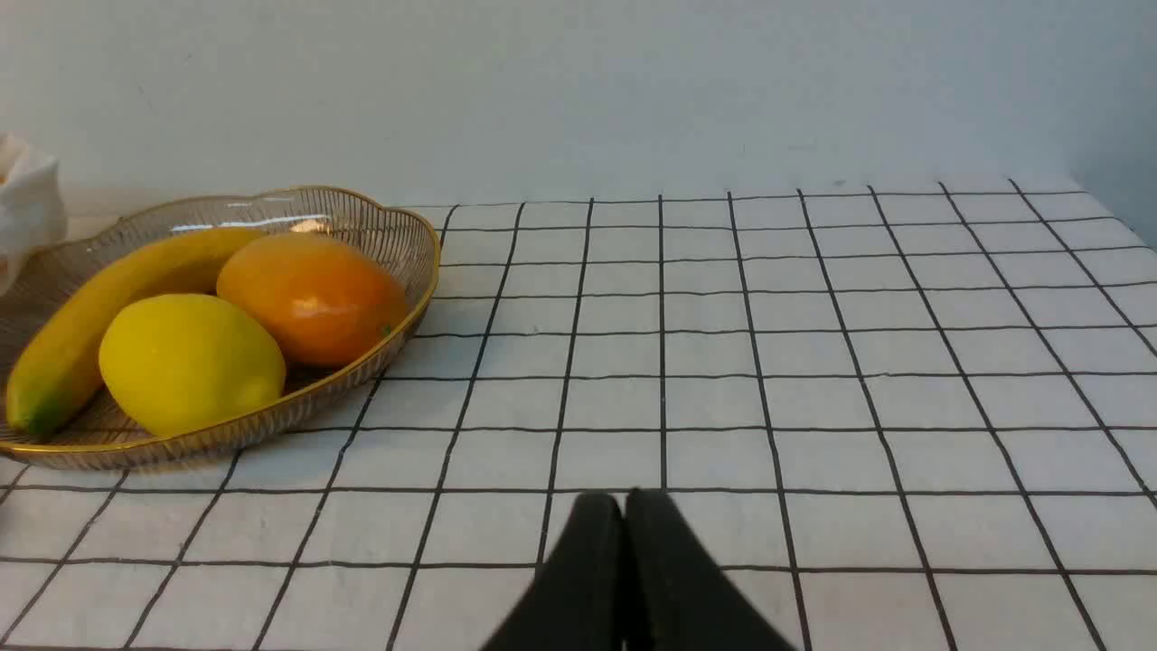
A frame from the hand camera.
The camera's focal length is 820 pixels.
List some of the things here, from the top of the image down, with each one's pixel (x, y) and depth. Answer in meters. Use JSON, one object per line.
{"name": "white cloth", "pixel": [32, 216], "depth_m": 0.468}
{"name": "gold wire basket", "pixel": [402, 241], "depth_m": 0.484}
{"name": "orange fruit", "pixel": [324, 303], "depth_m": 0.391}
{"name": "yellow lemon", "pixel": [174, 363], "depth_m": 0.345}
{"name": "yellow banana", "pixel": [58, 372], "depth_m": 0.396}

